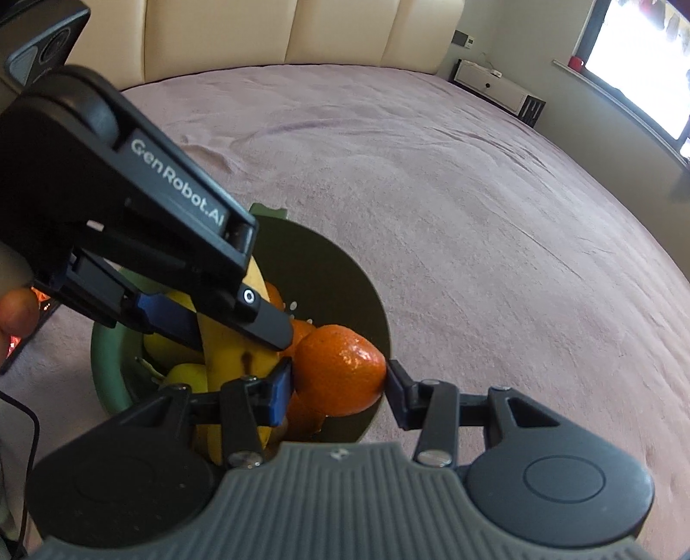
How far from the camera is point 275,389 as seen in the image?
10.3 cm

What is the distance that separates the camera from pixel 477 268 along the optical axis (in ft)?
1.294

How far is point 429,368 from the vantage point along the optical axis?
0.285 metres

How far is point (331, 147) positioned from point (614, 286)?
60.9 centimetres

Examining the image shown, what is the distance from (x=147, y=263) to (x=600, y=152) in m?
2.243

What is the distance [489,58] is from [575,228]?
5.957 feet

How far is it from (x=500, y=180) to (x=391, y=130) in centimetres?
25.9

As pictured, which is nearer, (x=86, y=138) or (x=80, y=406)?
(x=86, y=138)

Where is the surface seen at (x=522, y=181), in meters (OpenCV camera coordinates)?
(0.428, -0.261, 0.649)

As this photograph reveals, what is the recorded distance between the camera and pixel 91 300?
11.3 centimetres

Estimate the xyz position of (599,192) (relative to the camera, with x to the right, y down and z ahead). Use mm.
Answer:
(953, -366, 872)

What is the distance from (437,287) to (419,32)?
135.2cm

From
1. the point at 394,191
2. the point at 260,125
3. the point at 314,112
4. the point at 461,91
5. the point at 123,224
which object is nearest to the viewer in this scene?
the point at 123,224

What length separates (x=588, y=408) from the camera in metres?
0.284

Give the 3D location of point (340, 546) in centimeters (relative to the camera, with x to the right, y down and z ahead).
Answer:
(0.0, 3.8, 3.7)

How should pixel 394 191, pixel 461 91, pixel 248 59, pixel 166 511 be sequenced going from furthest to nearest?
pixel 461 91, pixel 248 59, pixel 394 191, pixel 166 511

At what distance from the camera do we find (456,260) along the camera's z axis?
39.4cm

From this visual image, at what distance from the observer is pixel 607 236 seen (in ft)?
2.043

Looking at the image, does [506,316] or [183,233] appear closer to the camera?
[183,233]

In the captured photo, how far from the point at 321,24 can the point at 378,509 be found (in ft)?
3.945

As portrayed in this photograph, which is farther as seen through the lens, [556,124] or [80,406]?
[556,124]

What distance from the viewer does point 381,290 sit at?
0.332m

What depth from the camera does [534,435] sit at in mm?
60
